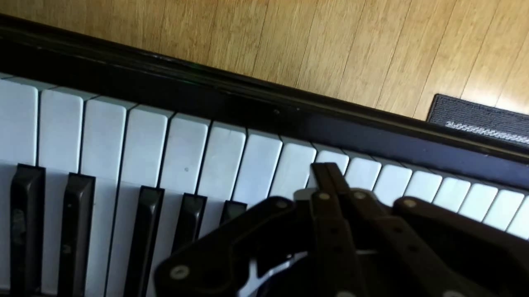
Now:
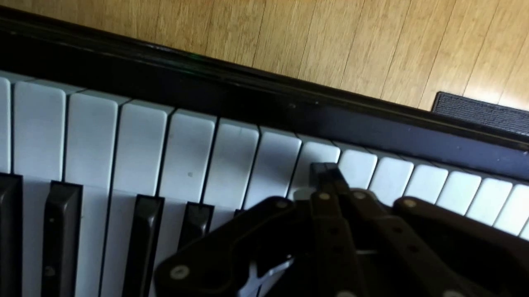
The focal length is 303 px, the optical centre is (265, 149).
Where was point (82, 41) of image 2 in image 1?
[96, 54]
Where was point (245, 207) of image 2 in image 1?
[234, 198]
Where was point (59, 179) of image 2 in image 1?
[76, 171]
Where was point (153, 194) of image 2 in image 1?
[154, 185]
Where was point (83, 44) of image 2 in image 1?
[97, 56]
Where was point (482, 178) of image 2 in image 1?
[443, 177]
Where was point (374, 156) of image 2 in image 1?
[347, 157]
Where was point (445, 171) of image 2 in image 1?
[410, 170]
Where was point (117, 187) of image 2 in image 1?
[124, 179]
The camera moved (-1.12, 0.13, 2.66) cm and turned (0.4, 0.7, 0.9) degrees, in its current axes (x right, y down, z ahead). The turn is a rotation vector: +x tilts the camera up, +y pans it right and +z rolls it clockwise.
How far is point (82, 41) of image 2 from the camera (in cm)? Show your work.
In image 1: (96, 54)
Lens distortion: small
Corrected for the turn = (96, 54) rotated by (-0.4, -0.7, -0.9) degrees = (90, 58)
Parallax in y = 58 - 41 = 17 px
Pixels from centre = 58 - 149 = -91 px
Depth = (focal length * move down - pixels from centre * move ahead) / parallax = (303 * 0.13 - (-91) * 2.66) / 17 = (39.39 - (-242.06)) / 17 = 281.45 / 17 = 16.6 cm
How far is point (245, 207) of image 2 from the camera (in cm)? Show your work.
In image 1: (234, 198)
Lens distortion: small
Corrected for the turn = (234, 198) rotated by (-0.4, -0.7, -0.9) degrees = (231, 201)
Parallax in x = 231 - 245 = -14 px
Pixels from centre = 231 - 265 = -34 px
Depth = (focal length * move right - pixels from centre * move ahead) / parallax = (303 * (-1.12) - (-34) * 2.66) / (-14) = (-339.36 - (-90.44)) / (-14) = -248.92 / (-14) = 17.8 cm
